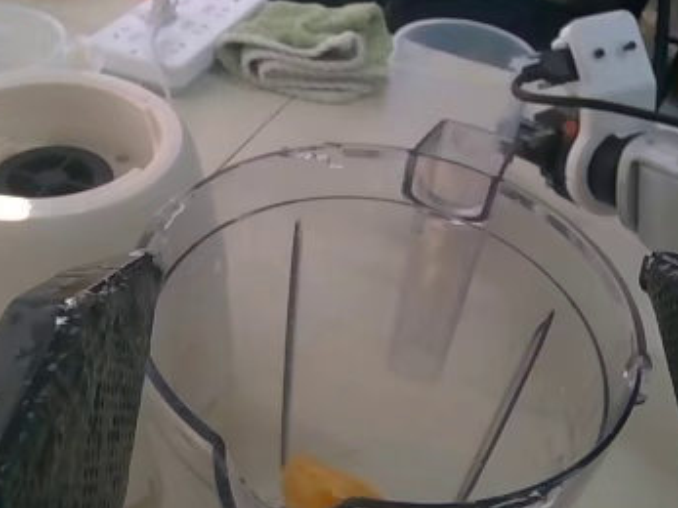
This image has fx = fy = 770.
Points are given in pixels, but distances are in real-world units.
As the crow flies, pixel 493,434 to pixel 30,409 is 226 mm.
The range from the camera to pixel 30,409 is 63 mm.
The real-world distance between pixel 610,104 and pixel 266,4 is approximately 399 mm.
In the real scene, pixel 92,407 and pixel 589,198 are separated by 398 mm, point to point.
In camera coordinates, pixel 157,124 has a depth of 301 mm.
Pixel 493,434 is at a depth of 269 mm.
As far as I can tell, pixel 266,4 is 708 mm from the camera.
